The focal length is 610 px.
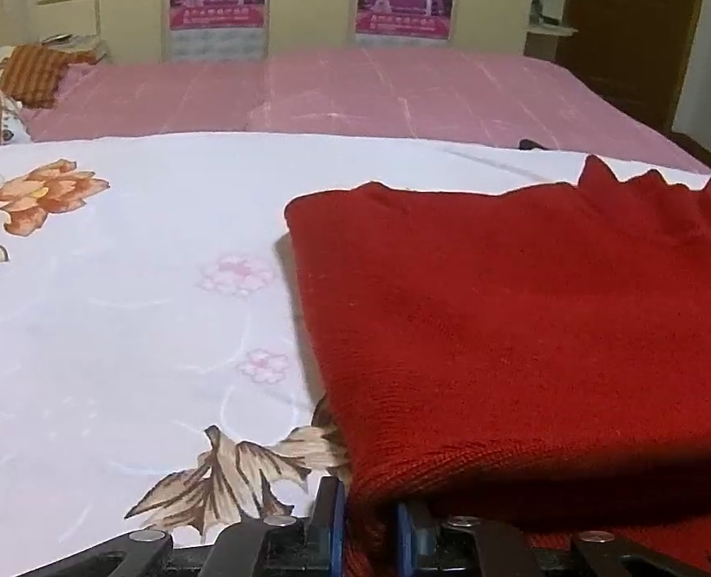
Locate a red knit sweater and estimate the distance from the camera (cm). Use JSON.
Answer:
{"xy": [573, 340], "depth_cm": 18.6}

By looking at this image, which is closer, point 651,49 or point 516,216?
point 516,216

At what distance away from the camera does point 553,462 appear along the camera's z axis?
0.441ft

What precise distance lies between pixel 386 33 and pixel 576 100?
112.2 cm

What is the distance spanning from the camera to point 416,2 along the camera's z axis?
2.296m

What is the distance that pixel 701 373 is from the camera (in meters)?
0.171

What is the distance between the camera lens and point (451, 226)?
0.264 meters

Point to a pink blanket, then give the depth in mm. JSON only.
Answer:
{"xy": [369, 101], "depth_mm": 1263}

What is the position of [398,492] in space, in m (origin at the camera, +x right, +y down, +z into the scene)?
(0.009, 0.044, 0.128)

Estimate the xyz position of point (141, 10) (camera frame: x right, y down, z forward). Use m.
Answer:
(-0.845, -1.125, 2.169)

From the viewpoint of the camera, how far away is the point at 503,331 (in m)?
0.185

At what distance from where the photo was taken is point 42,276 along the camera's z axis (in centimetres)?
24.8

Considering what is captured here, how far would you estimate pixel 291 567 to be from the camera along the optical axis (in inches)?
3.63

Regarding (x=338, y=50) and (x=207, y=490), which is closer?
(x=207, y=490)

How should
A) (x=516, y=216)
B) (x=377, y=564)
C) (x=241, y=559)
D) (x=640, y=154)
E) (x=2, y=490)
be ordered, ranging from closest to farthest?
(x=241, y=559) → (x=377, y=564) → (x=2, y=490) → (x=516, y=216) → (x=640, y=154)

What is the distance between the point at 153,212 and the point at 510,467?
0.231 m

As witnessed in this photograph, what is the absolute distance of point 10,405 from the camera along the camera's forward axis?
18.2 centimetres

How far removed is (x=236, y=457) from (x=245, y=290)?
91 mm

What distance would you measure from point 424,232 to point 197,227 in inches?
4.44
